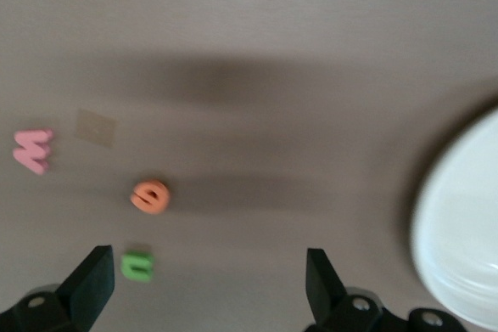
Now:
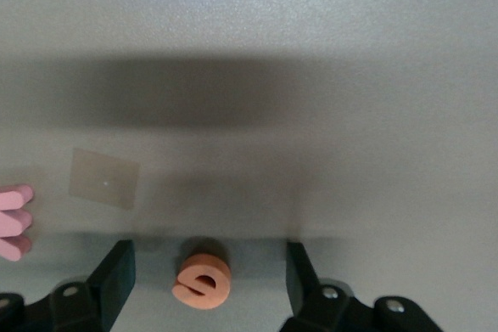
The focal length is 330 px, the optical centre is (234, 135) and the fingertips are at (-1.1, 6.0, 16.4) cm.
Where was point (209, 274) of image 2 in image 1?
[154, 191]
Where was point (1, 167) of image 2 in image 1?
[35, 116]
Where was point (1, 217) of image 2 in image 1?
[33, 146]
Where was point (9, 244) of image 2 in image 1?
[37, 164]
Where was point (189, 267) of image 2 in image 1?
[142, 185]
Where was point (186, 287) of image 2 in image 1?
[139, 197]
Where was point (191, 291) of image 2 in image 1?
[142, 200]
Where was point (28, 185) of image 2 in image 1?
[50, 129]
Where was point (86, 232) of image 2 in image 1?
[83, 160]
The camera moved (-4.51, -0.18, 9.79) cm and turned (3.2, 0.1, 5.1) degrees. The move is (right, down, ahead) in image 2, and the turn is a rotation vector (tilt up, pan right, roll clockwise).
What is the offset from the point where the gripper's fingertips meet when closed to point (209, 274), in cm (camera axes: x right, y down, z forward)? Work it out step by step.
In image 1: (154, 191)
Lens distortion: small
Without the rotation = (154, 191) rotated by (-3.2, -0.1, -5.1) degrees = (159, 217)
Disparity in y = 217 - 274 = -57 px
Pixels from centre = 217 - 135 = 82 px
Depth = (focal length * move down - pixels from centre * move ahead) / disparity = (330 * (-0.18) - 82 * 9.79) / (-57) = (-59.4 - 802.78) / (-57) = -862.18 / (-57) = 15.1 cm
Right of the camera = (x - centre x) * depth / focal length = (209 - 234) * 15.1 / 330 = -1.1 cm
Down from the camera = (y - centre y) * depth / focal length = (274 - 135) * 15.1 / 330 = 6.4 cm
Offset = (right, down, depth) - fingertips = (-1.1, 6.4, 15.1) - (-1.1, 6.0, 16.4) = (0.0, 0.4, -1.3) cm
Is that point where the fingertips would close? yes
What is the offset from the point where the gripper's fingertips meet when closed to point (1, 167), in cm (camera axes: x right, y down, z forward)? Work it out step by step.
In image 1: (35, 116)
Lens distortion: small
Without the rotation = (35, 116) rotated by (-3.2, -0.1, -5.1) degrees = (34, 152)
Disparity in x = 34 - 1 = 33 px
Pixels from centre = 34 - 234 = -200 px
Depth = (focal length * move right - pixels from centre * move ahead) / disparity = (330 * (-4.51) - (-200) * 9.79) / 33 = (-1488.3 - (-1958)) / 33 = 469.7 / 33 = 14.2 cm
Right of the camera ≈ -10.2 cm
Down from the camera ≈ 1.4 cm
Offset = (right, down, depth) - fingertips = (-10.2, 1.4, 14.2) - (-1.1, 6.0, 16.4) = (-9.1, -4.6, -2.2) cm
Is that point where the fingertips would close? no
